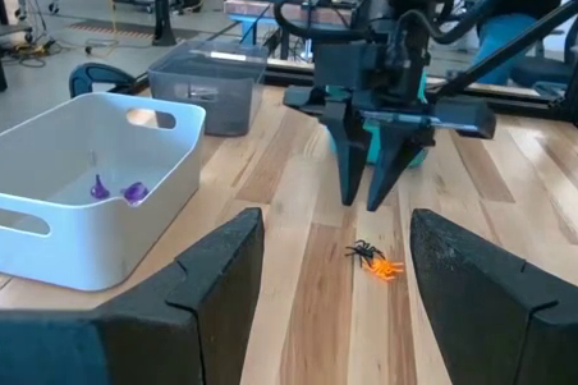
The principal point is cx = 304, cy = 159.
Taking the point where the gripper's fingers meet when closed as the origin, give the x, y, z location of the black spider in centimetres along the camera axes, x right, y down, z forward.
(4.2, 6.3, 26.3)
